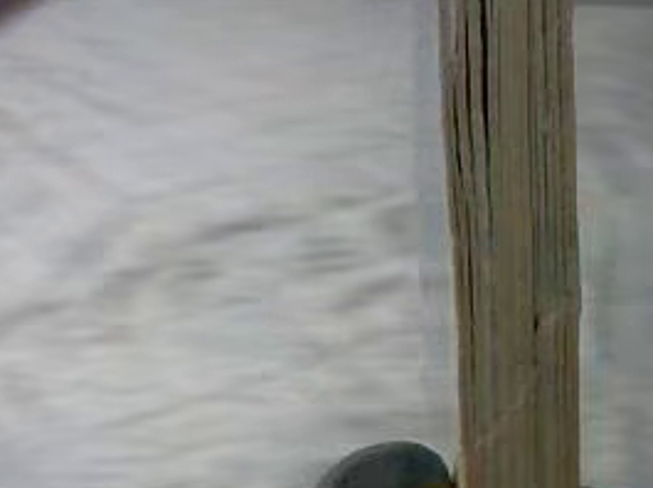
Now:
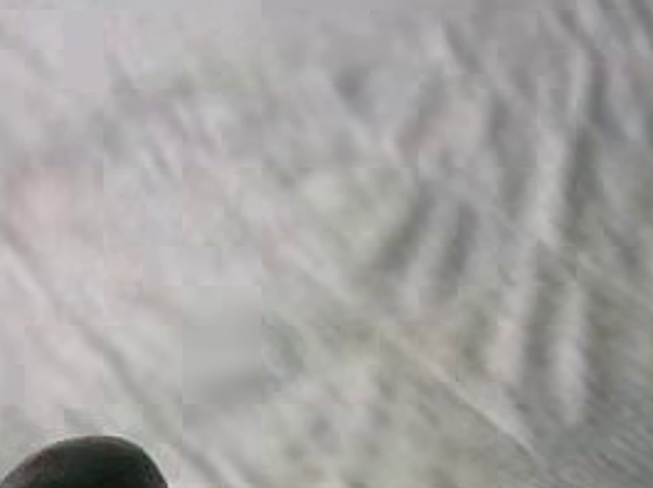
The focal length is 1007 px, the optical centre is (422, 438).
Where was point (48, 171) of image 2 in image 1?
[142, 282]
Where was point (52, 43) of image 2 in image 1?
[125, 174]
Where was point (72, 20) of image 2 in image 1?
[139, 156]
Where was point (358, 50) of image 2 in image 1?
[396, 196]
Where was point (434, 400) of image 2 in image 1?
hidden
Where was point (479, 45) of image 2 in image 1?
hidden
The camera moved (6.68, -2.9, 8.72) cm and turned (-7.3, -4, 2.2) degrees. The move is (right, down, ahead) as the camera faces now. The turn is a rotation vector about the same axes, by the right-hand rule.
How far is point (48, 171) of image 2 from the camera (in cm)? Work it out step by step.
In image 1: (142, 282)
Lens distortion: small
Corrected for the turn = (142, 282) rotated by (7.3, 4, -2.2) degrees = (202, 161)
Shift in x = 202 - 48 = 154 px
Pixels from centre = 202 - 422 = -220 px
Depth = (focal length * move right - pixels from centre * move ahead) / shift = (1007 * 6.68 - (-220) * 8.72) / 154 = (6726.76 - (-1918.4)) / 154 = 8645.16 / 154 = 56.1 cm
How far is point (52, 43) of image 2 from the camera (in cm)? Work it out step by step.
In image 1: (125, 174)
Lens distortion: small
Corrected for the turn = (125, 174) rotated by (7.3, 4, -2.2) degrees = (177, 49)
Shift in x = 177 - 52 = 125 px
Pixels from centre = 177 - 422 = -245 px
Depth = (focal length * move right - pixels from centre * move ahead) / shift = (1007 * 6.68 - (-245) * 8.72) / 125 = (6726.76 - (-2136.4)) / 125 = 8863.16 / 125 = 70.9 cm
